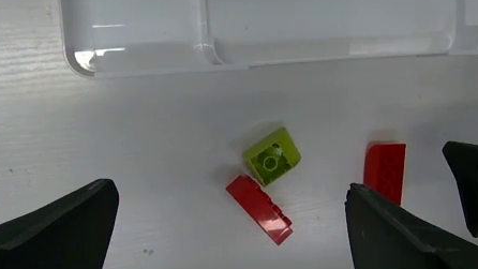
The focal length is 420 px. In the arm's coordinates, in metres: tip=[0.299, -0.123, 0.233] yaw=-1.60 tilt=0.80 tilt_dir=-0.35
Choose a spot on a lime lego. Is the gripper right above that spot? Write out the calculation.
Lime lego: pixel (272, 155)
Spot straight below the gripper: (156, 128)
Gap right in the image ≈ 0.099 m
Gap up in the image ≈ -0.024 m
Image right, in the arm's axes = (cos(yaw), sin(yaw)) = (cos(-1.60), sin(-1.60)) = (-0.029, -1.000)
Image up, in the arm's axes = (-sin(yaw), cos(yaw)) = (1.000, -0.029)
Move = gap right · image right + gap up · image up = 0.099 · (-0.029, -1.000) + (-0.024) · (1.000, -0.029) = (-0.027, -0.098) m
New position = tip + move = (0.299, -0.123) + (-0.027, -0.098) = (0.272, -0.221) m
Distance to move = √((-0.027)² + (-0.098)²) = 0.102 m
Lined up (within 0.02 m)? 0.102 ≥ 0.02, so no
